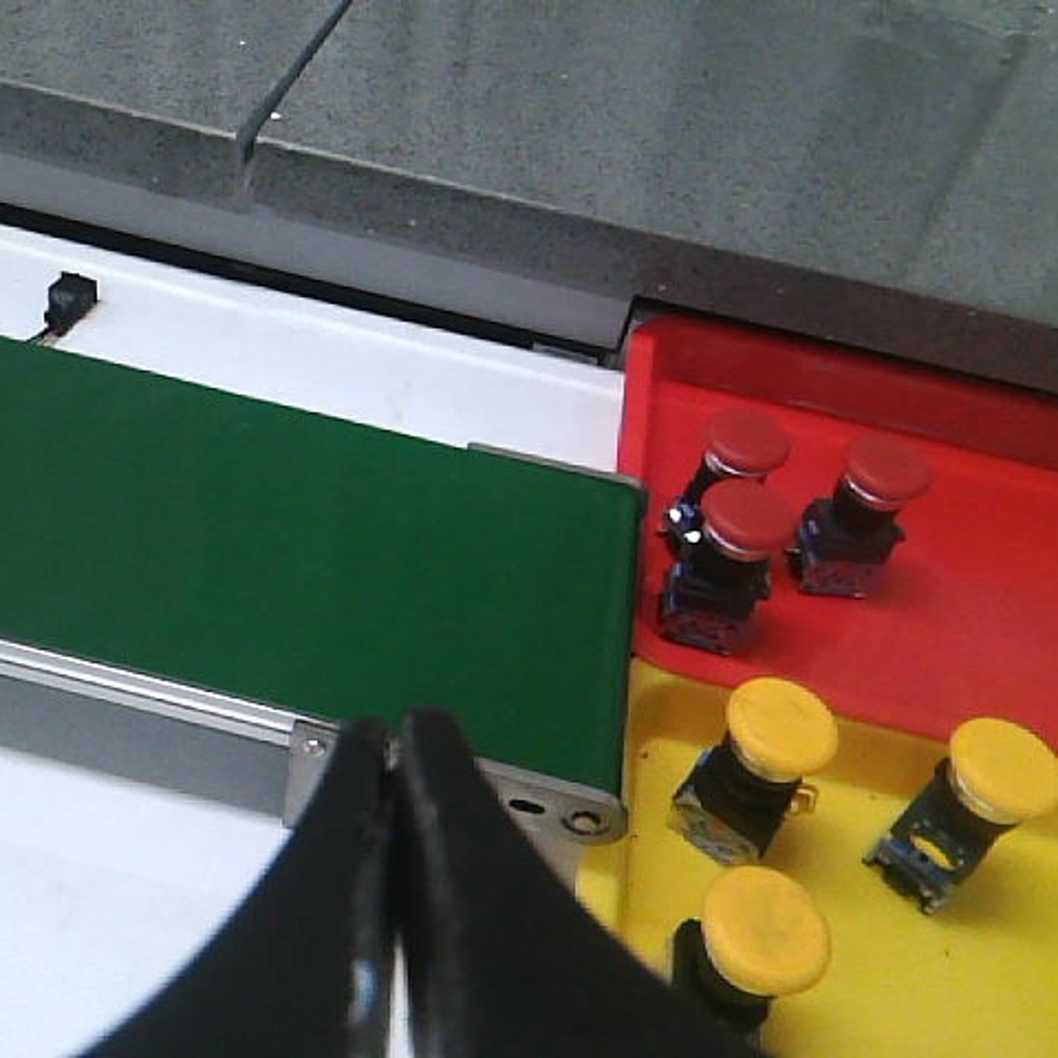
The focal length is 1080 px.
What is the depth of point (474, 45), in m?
0.688
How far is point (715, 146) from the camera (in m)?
0.630
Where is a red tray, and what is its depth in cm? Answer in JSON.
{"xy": [981, 618], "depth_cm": 51.8}
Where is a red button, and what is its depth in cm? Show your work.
Pixel: (746, 439)
Opposite edges: (706, 441), (790, 441)
Span in the image = 790 − 706 = 84 px
Actual span ≈ 3.6 cm
Depth = focal length × actual span / span in the image = 1080 × 3.6 / 84 = 46.3 cm
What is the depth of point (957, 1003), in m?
0.385
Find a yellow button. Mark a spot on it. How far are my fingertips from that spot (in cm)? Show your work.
Where the fingertips would meet: pixel (417, 801), depth ≈ 11.7 cm
Yellow button: pixel (765, 931), depth ≈ 31.9 cm
Ahead = object depth − fingertip depth = 31.9 − 11.7 = 20.2 cm
Right of the fingertips ≈ 10.7 cm
Down from the fingertips ≈ 9.3 cm
Straight-line distance = √(ahead² + right² + down²) = √(20.2² + 10.7² + 9.3²) = 24.7 cm
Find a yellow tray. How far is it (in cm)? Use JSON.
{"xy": [992, 975], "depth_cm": 39.4}
